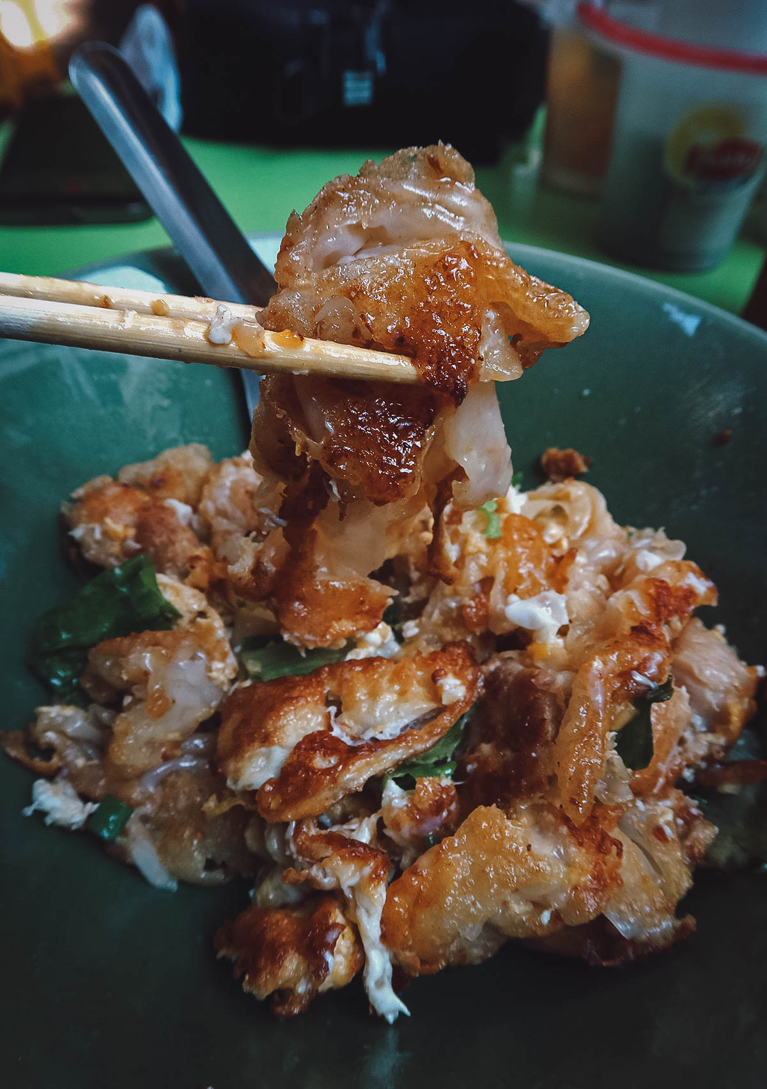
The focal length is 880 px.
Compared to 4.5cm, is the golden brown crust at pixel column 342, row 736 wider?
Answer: no
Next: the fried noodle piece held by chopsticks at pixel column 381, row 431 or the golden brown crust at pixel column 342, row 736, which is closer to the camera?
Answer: the fried noodle piece held by chopsticks
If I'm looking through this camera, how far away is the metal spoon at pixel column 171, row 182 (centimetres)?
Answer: around 21.3cm
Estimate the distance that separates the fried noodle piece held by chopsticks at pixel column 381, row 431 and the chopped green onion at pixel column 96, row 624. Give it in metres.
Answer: around 0.081m
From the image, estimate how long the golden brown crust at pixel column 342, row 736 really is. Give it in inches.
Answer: around 2.0in
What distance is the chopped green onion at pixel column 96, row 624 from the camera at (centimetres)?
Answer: around 18.2cm
